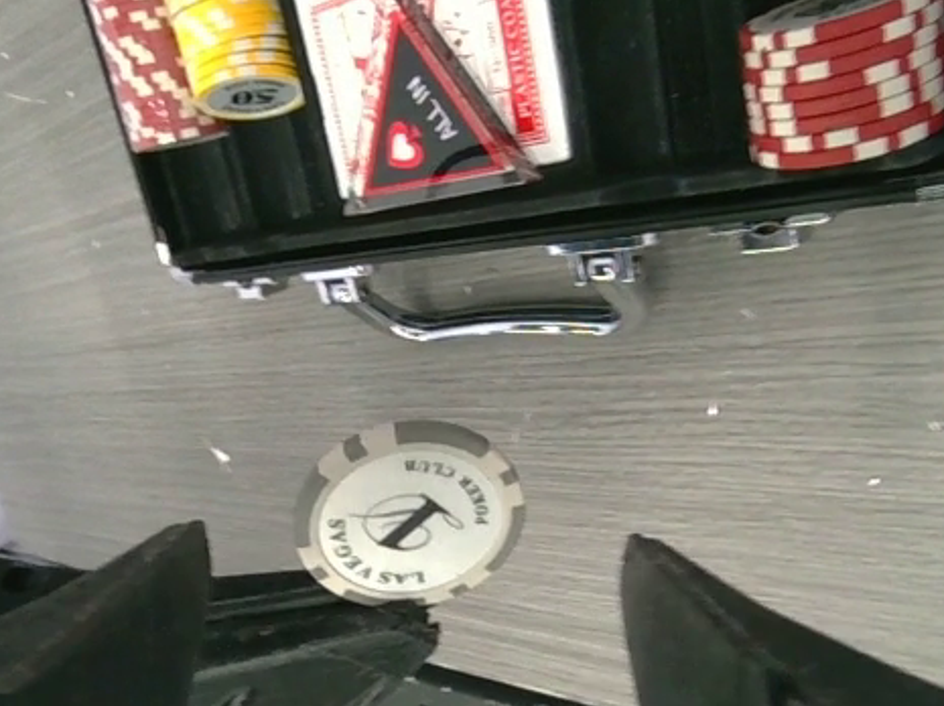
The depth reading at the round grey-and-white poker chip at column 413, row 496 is 5.8 inches.
